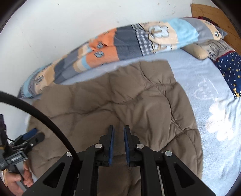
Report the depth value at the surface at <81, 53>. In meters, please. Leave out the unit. 0.455
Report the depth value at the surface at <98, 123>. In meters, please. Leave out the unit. 0.129
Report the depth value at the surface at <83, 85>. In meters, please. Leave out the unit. 0.174
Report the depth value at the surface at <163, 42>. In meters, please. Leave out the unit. 0.322
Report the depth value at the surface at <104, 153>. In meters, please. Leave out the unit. 0.069
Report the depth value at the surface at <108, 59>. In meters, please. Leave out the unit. 0.438
